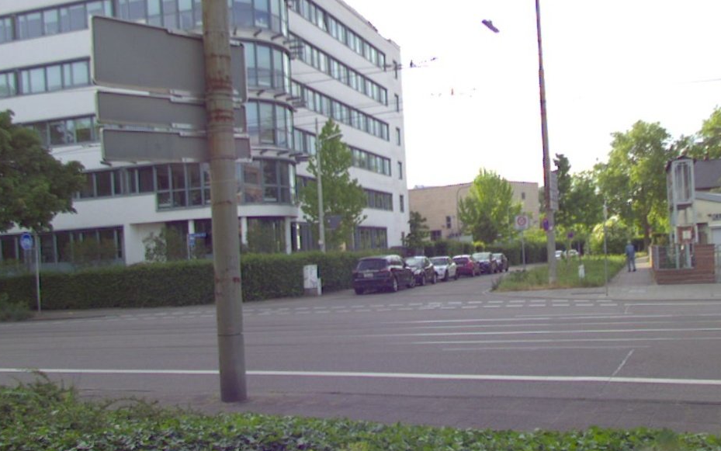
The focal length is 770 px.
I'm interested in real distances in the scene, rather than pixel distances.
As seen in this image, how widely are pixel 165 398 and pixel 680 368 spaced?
7.01 meters

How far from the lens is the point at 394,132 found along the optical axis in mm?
72777

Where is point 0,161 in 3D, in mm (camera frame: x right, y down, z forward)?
(-14578, -2475, 32138)

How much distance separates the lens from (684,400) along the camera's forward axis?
8050mm

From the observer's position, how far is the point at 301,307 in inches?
1193

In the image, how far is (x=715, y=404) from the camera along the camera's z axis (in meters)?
7.70

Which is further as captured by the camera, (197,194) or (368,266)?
(197,194)

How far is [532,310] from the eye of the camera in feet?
73.4

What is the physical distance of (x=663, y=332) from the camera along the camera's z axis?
47.6 feet

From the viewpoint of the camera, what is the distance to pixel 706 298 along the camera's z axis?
23.9m

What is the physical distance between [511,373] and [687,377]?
240 centimetres

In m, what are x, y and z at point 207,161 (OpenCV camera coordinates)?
(-1.84, -0.74, 9.49)

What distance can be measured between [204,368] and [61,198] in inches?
923

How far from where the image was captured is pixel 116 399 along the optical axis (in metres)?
10.4

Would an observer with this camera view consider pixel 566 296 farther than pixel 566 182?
No

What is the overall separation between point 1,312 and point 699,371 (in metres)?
28.7

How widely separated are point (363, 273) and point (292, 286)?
10.2 feet

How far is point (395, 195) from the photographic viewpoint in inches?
2826

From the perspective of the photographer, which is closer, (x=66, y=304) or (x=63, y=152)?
(x=66, y=304)

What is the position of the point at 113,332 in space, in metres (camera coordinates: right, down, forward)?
(-7.29, 3.10, 23.10)

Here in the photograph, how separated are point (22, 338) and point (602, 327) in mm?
16464

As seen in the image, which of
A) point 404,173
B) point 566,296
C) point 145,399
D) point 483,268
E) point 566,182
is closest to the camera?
point 145,399

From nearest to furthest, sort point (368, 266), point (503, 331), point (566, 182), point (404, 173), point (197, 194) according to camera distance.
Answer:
point (503, 331), point (368, 266), point (566, 182), point (197, 194), point (404, 173)
